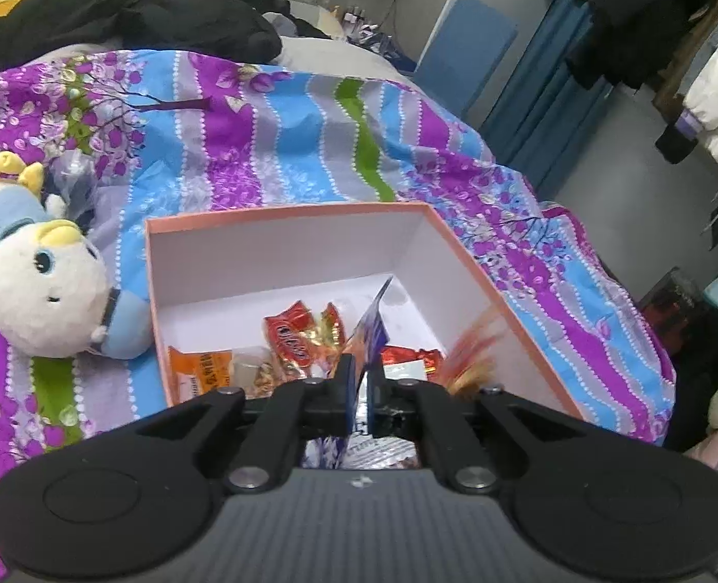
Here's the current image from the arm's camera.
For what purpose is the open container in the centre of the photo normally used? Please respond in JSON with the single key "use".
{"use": "holding and storing items"}
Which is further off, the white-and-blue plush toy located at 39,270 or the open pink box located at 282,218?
open pink box
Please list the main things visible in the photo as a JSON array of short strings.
["open box", "snack packets", "plush toy", "patterned bedspread", "black gripper", "blue curtain", "dark clothing"]
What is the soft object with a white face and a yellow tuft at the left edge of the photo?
It is a plush toy.
